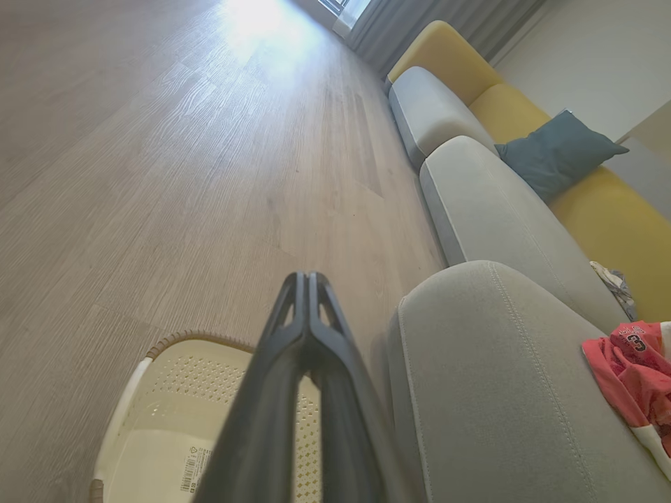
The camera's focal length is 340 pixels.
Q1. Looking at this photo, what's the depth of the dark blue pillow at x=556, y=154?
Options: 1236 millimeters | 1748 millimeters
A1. 1748 millimeters

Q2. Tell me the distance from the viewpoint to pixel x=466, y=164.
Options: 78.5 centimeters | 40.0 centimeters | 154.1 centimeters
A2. 154.1 centimeters

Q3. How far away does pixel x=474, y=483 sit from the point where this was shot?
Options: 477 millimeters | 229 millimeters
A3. 477 millimeters

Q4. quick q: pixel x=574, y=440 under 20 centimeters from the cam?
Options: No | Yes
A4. No

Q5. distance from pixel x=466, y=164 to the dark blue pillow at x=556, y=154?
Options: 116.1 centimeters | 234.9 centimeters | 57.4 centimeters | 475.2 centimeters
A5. 57.4 centimeters

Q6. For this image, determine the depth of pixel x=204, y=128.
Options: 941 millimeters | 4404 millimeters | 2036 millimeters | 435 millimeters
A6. 941 millimeters

